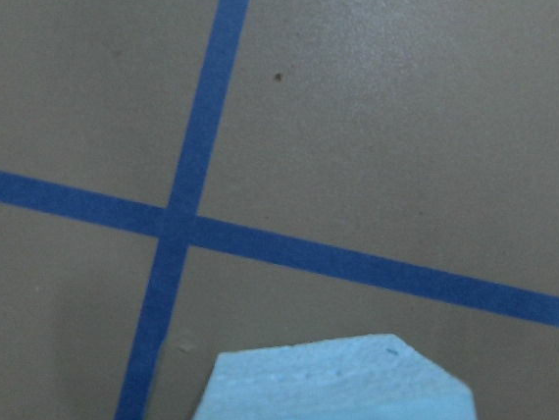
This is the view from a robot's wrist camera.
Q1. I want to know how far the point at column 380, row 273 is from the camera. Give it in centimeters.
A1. 15.0 cm

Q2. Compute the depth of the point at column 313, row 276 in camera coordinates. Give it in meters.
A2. 0.149 m

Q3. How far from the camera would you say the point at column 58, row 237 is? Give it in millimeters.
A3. 147 mm

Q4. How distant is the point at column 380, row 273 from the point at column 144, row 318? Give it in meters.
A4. 0.078 m

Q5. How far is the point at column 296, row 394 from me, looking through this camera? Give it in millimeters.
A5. 101 mm

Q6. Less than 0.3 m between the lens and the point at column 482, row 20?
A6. yes

